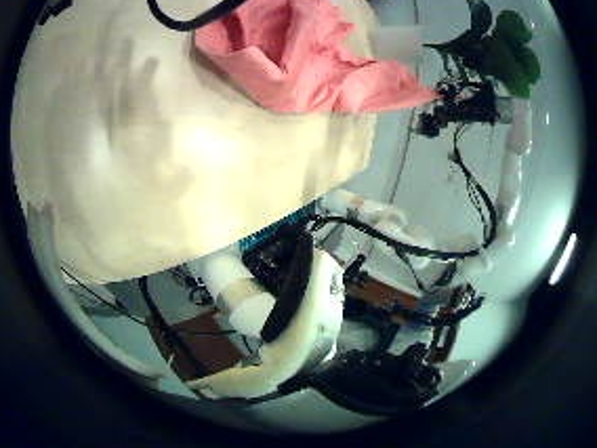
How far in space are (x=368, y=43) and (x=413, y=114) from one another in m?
0.74

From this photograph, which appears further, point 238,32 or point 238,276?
point 238,276

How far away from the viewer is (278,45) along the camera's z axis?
0.12 metres

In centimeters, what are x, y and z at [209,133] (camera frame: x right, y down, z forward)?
(-12.9, -11.3, 18.0)

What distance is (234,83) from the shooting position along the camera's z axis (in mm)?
151

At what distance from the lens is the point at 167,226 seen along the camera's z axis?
219mm

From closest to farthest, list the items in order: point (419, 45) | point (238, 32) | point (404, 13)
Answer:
point (238, 32), point (419, 45), point (404, 13)

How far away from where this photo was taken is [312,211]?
0.63 meters

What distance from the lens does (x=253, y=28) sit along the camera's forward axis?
0.302ft

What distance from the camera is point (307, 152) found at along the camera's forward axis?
1.189 ft

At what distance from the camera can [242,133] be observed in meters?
0.22

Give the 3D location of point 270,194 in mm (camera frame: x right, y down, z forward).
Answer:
(-62, -61, 347)

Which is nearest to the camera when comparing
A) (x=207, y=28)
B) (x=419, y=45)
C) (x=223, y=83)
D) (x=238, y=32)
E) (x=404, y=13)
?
(x=207, y=28)

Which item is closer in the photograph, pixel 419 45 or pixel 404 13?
pixel 419 45

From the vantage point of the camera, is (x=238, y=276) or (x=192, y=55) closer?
(x=192, y=55)

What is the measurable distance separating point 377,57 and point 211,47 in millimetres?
692

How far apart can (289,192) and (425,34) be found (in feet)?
4.60

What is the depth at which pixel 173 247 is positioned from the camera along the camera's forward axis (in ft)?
0.81

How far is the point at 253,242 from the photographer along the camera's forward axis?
1.538ft

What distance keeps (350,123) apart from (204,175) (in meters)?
0.48

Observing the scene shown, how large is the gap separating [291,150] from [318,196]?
0.757 ft

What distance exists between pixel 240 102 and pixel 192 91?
0.250 ft

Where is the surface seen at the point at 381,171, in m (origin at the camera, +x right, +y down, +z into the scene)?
(0.686, -0.373, 1.179)
